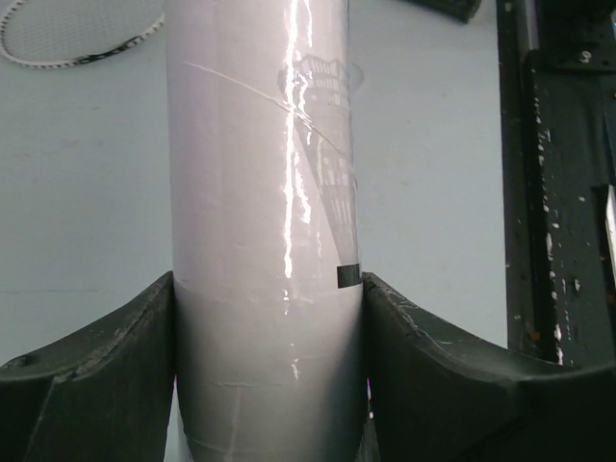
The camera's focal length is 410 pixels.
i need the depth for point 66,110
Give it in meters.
0.448

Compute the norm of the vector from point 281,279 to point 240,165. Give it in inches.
1.2

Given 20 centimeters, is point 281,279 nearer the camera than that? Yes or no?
yes

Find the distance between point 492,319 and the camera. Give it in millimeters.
338

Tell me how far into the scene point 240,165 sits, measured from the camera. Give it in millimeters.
107

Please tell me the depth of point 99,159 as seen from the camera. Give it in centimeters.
41.7

